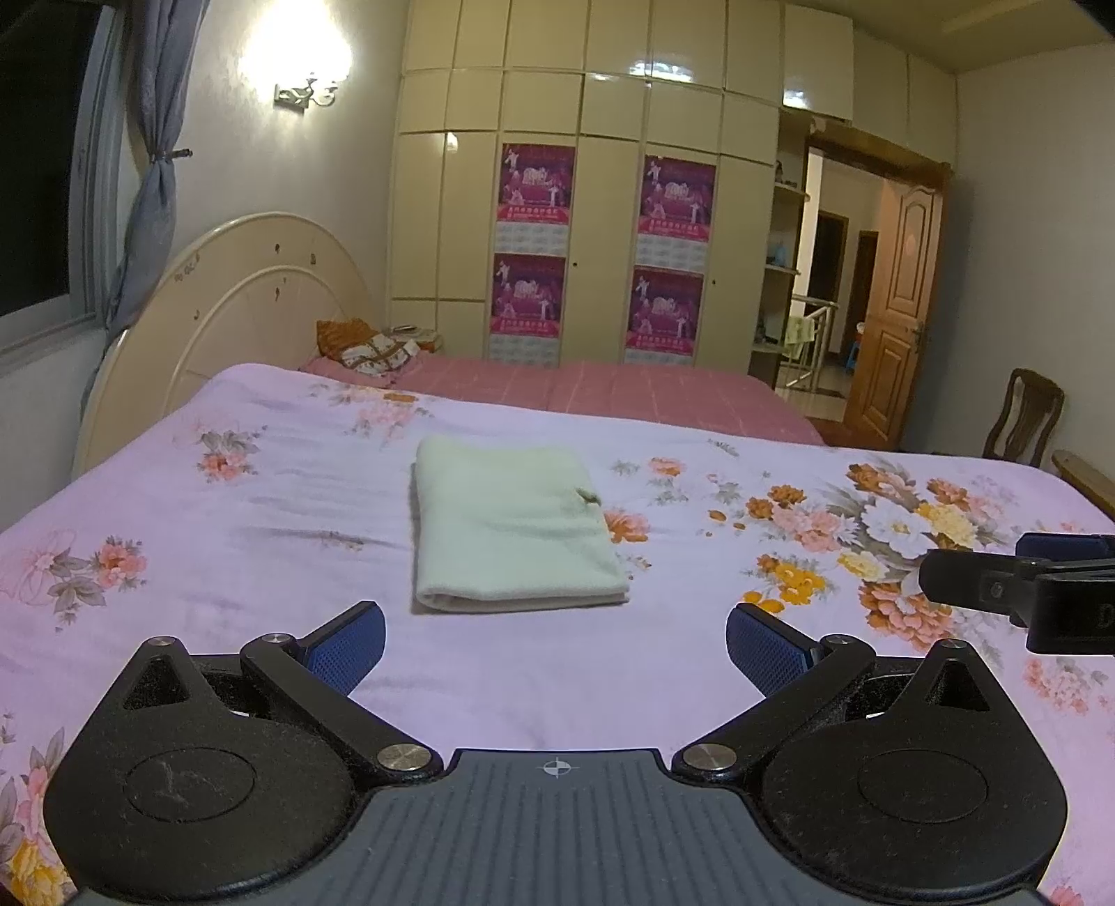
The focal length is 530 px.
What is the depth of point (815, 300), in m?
4.475
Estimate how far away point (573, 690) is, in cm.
36.1
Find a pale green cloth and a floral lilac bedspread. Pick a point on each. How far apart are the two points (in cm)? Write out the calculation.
Pale green cloth: pixel (513, 533), depth ~ 48.7 cm
Floral lilac bedspread: pixel (261, 511), depth ~ 51.3 cm
Difference across the image ~ 28.8 cm
Depth difference = 51.3 - 48.7 = 2.6 cm
Straight-line distance = sqrt(difference across the image**2 + depth difference**2) = sqrt(28.8**2 + 2.6**2) = 28.9 cm
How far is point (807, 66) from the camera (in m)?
1.985
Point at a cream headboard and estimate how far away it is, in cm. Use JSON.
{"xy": [245, 294], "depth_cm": 137.4}
